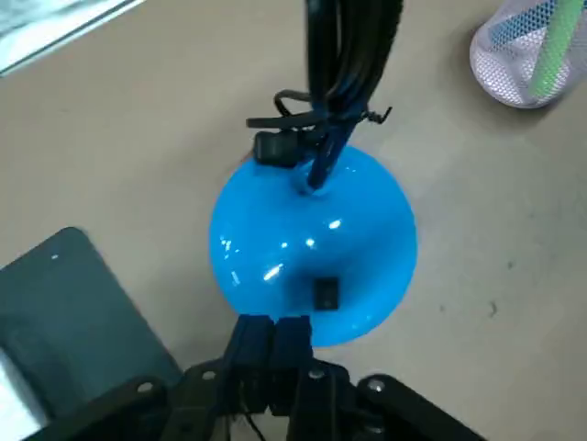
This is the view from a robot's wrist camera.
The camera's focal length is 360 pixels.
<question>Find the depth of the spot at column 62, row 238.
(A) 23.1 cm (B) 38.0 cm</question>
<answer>A</answer>
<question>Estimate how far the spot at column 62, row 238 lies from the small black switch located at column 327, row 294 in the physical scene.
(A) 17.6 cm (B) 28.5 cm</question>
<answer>A</answer>
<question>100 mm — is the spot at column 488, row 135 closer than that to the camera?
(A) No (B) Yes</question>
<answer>A</answer>
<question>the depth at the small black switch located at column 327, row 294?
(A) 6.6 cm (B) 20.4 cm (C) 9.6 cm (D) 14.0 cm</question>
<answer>B</answer>
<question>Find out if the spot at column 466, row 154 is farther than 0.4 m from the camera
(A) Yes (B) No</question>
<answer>B</answer>
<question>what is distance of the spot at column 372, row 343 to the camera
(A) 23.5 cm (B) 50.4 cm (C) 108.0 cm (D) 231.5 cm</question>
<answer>A</answer>
